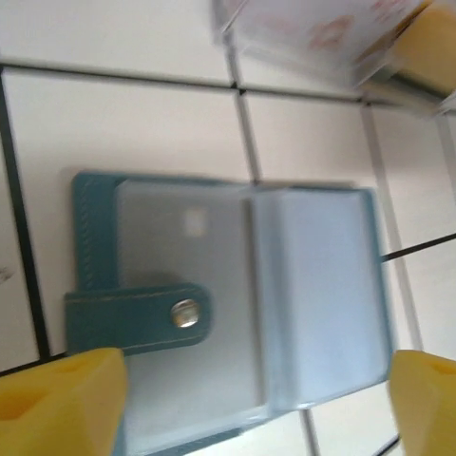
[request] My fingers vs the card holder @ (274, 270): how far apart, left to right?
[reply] Right by 0.8 cm.
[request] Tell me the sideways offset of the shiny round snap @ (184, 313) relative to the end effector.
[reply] Left by 2.5 cm.
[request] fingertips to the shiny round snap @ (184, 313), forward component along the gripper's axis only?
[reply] 3.5 cm.
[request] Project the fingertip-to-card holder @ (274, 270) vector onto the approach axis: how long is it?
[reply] 6.9 cm.
